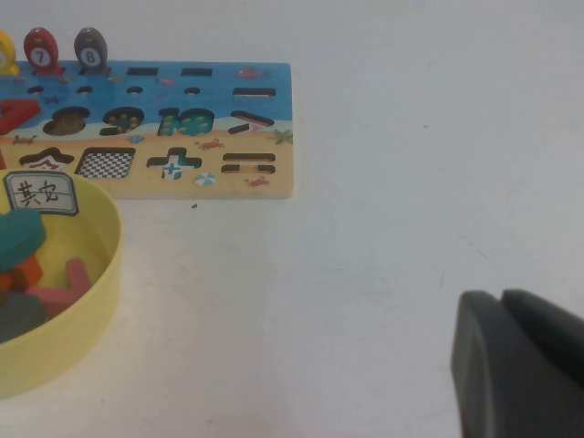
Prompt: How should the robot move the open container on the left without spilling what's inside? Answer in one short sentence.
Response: Grip it firmly by the rim and keep it level while moving it slowly.

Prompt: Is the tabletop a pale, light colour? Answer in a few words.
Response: Yes, it's pale.

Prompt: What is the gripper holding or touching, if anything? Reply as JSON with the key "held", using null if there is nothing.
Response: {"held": null}

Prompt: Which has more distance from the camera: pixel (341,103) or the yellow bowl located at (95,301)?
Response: Pixel (341,103) is deeper.

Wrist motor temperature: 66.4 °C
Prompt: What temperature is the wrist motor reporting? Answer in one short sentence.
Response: The wrist motor is reporting 66.4 °C.

